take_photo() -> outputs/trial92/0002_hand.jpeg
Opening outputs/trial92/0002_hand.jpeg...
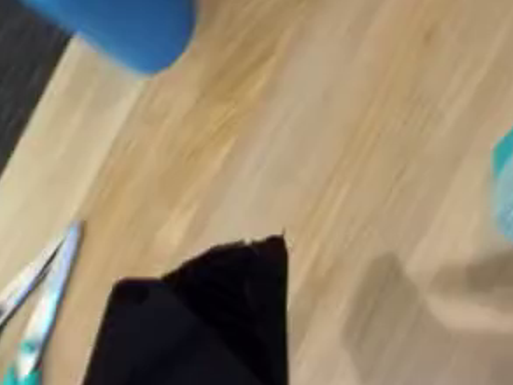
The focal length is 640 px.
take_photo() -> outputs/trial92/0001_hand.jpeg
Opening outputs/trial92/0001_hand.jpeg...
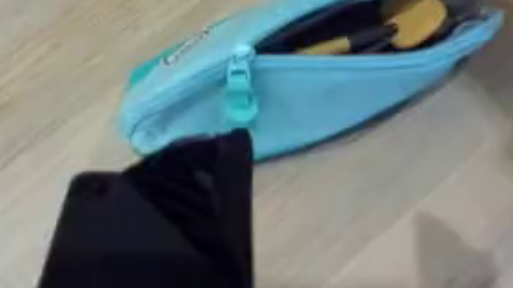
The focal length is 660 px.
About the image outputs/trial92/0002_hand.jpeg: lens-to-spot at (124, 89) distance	46.6 cm
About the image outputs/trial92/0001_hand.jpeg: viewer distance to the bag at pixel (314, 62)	36.3 cm
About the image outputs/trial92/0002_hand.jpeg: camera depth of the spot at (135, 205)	44.3 cm
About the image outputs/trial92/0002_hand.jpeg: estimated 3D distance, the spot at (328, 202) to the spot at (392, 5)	12.2 cm
